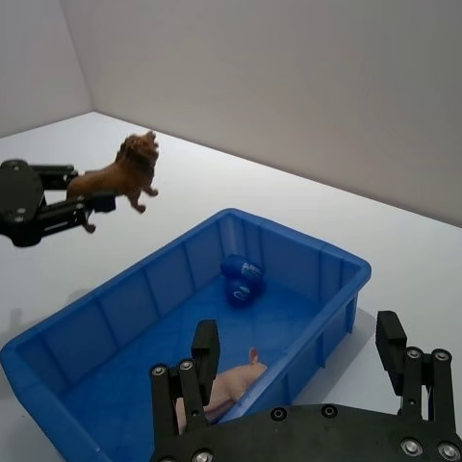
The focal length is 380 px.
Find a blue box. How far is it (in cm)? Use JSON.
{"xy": [77, 370], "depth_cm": 31.7}
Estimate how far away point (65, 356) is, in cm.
30.6
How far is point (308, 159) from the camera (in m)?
0.614
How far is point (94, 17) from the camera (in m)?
0.785
